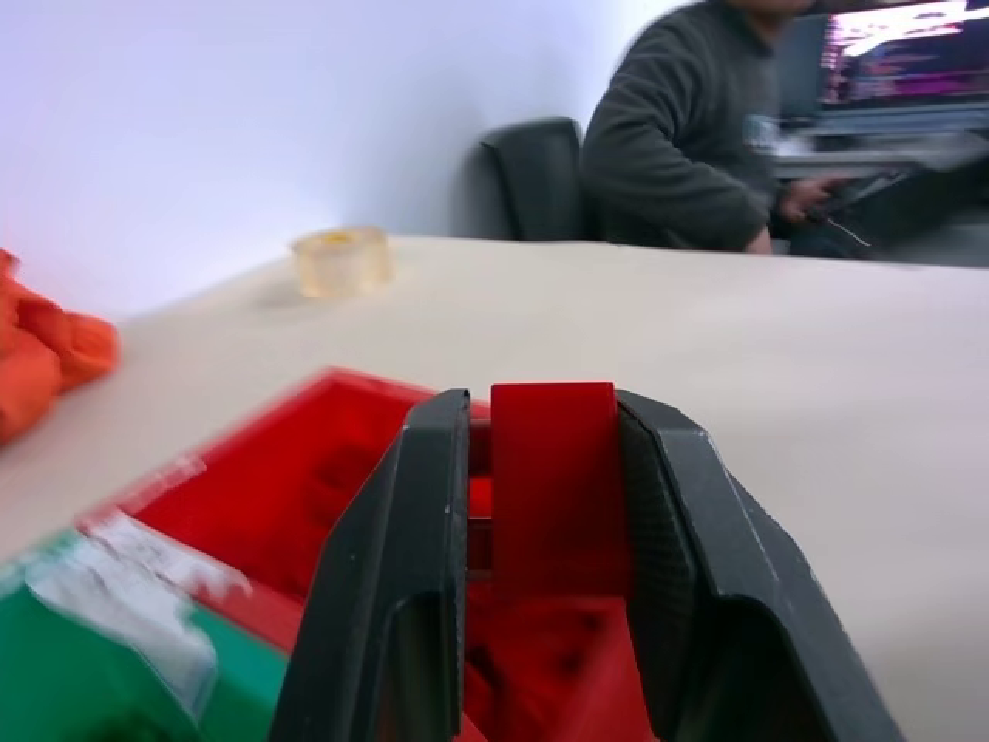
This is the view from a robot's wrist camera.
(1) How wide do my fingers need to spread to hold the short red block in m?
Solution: roughly 0.018 meters
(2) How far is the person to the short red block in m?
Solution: roughly 0.979 meters
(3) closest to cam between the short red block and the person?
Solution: the short red block
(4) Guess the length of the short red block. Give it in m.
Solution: roughly 0.030 meters
